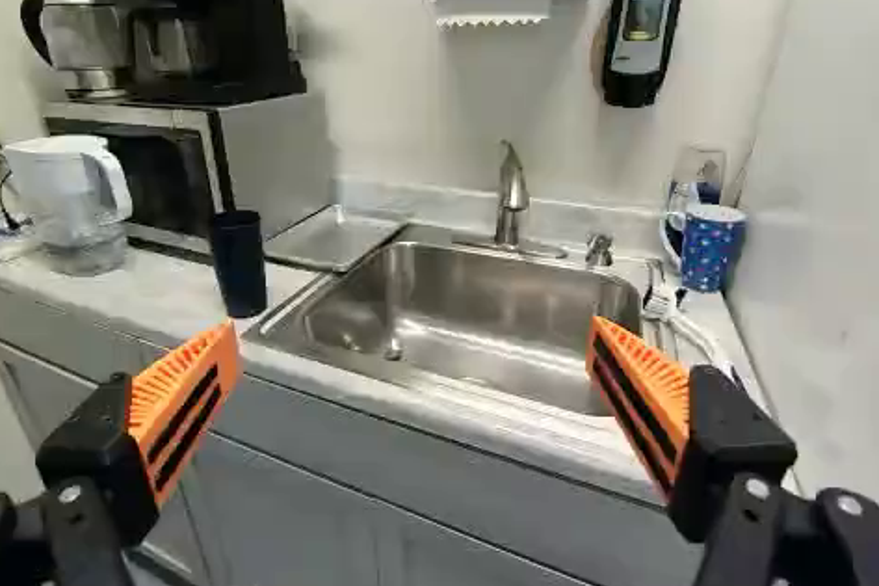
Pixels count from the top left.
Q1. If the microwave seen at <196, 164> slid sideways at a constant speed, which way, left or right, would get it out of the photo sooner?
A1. Left.

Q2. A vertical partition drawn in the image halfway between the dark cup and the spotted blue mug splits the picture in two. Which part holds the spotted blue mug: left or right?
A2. Right.

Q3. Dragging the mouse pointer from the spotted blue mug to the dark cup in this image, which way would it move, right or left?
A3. Left.

